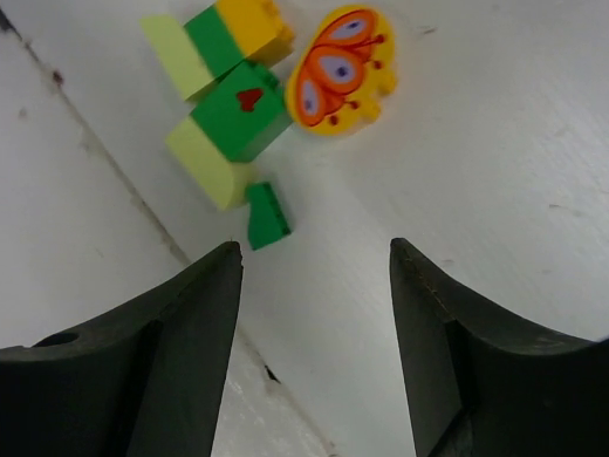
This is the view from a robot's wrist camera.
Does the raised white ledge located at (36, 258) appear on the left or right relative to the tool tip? left
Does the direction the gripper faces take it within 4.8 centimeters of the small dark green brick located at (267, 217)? No.
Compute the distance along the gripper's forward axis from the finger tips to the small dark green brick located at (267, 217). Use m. 0.064
